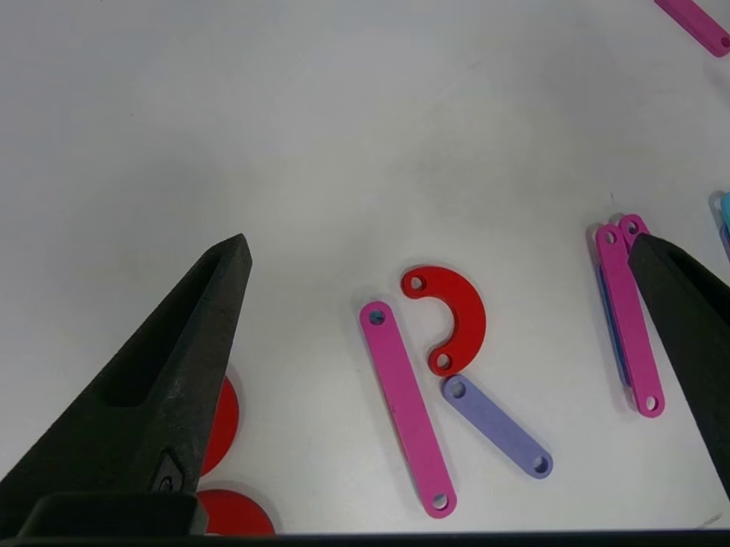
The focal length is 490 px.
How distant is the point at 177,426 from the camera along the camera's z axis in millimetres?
83

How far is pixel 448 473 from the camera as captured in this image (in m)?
0.293

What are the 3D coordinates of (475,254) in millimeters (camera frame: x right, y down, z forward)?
(72, -13, 315)

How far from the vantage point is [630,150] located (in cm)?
34.2

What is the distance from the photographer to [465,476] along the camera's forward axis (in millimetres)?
294

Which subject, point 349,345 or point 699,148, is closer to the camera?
point 349,345

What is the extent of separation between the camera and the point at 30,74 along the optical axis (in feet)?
0.973

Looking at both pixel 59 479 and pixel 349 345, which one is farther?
pixel 349 345

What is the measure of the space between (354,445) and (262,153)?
184 millimetres

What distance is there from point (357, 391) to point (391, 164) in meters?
0.144

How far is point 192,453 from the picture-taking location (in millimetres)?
89

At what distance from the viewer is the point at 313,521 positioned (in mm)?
279

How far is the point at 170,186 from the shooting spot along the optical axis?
0.297 metres

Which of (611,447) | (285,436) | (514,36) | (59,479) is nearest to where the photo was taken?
(59,479)

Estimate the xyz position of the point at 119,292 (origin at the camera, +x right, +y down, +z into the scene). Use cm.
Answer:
(-13.6, 1.1, 28.5)

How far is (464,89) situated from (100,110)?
0.227 meters

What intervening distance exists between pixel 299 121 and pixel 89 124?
12.0 centimetres

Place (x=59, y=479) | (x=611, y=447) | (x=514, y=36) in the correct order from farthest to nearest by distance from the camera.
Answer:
(x=514, y=36)
(x=611, y=447)
(x=59, y=479)

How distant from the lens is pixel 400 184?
1.035 feet

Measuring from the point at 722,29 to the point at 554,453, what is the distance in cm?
35.3

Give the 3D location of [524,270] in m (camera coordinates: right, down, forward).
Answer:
(0.106, -0.002, 0.318)

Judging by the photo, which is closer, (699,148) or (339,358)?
(339,358)

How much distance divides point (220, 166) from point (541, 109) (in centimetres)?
22.1
